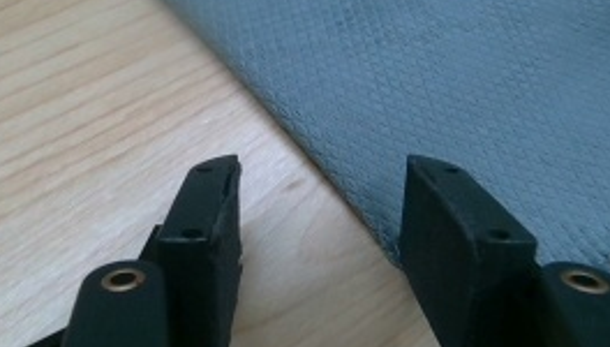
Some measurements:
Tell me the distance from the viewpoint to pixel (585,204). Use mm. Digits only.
104

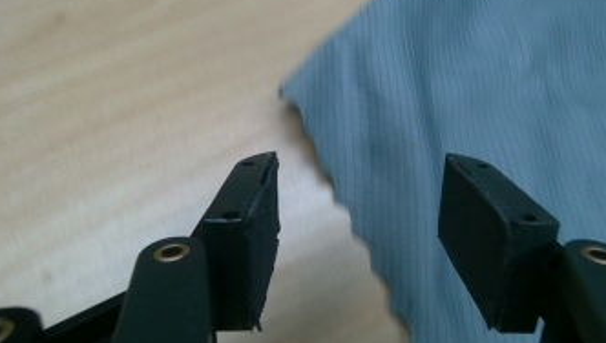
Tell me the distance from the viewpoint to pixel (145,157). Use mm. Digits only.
146

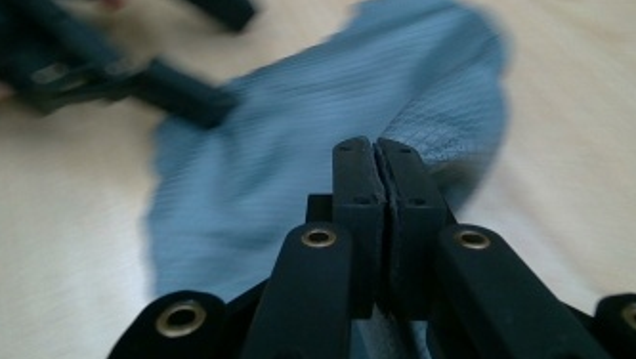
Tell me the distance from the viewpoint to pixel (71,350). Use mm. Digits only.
149

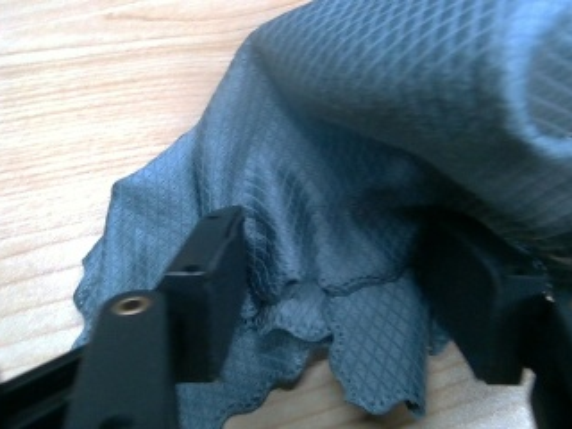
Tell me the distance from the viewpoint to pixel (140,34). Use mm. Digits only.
152

